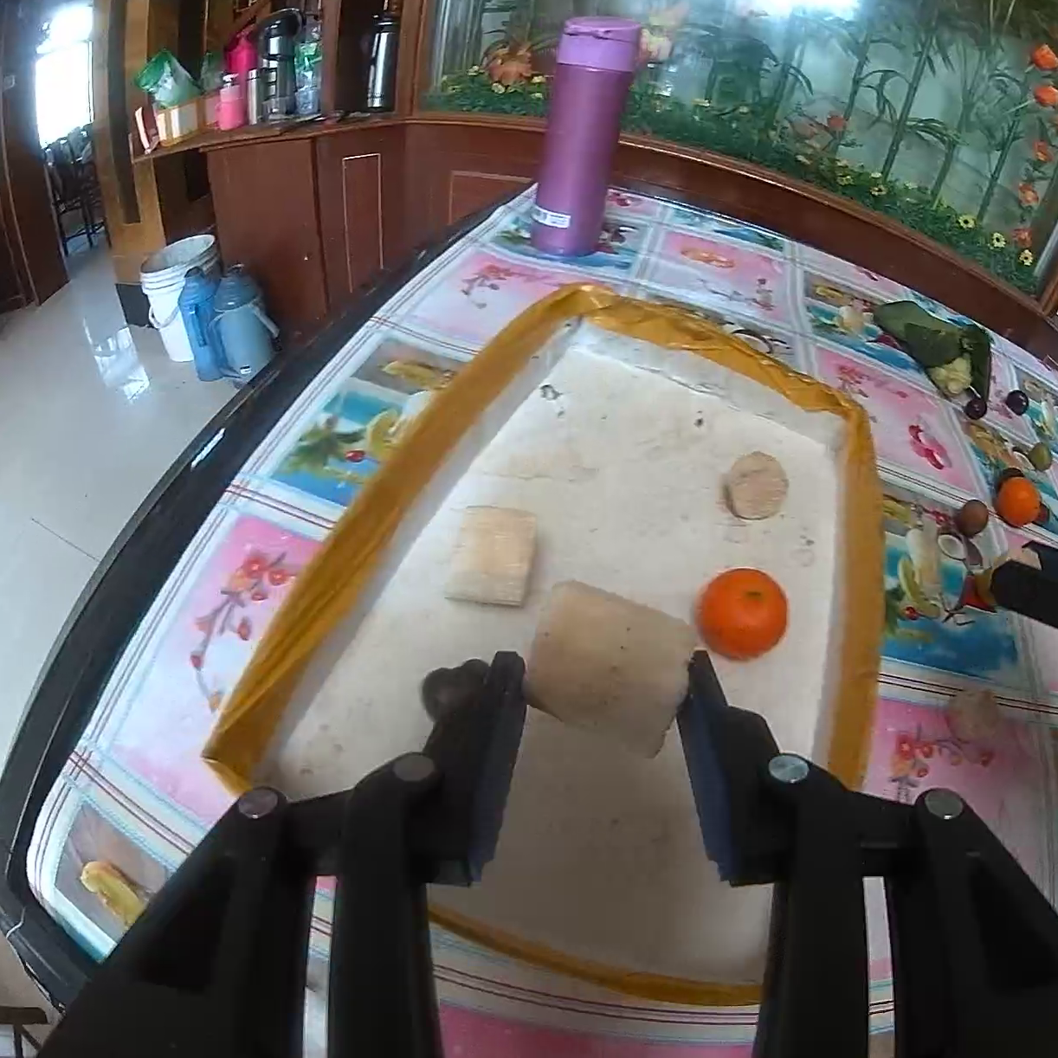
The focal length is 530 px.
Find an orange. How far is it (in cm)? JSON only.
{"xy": [742, 612], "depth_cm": 19.0}
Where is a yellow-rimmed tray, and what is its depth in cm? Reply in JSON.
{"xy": [861, 538], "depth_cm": 22.4}
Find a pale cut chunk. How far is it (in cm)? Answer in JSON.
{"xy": [606, 668], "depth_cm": 10.8}
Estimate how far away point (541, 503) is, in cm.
23.8
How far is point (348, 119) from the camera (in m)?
0.959
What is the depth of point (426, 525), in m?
0.218
